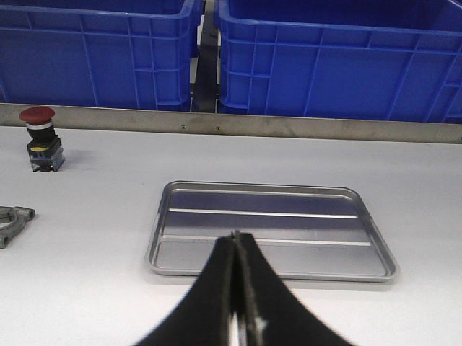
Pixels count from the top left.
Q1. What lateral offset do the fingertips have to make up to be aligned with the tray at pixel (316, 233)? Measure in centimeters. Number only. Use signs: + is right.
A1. 8.9

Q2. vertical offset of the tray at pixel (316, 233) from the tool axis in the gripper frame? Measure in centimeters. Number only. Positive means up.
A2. -13.1

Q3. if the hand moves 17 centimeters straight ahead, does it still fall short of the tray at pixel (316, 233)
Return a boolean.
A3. True

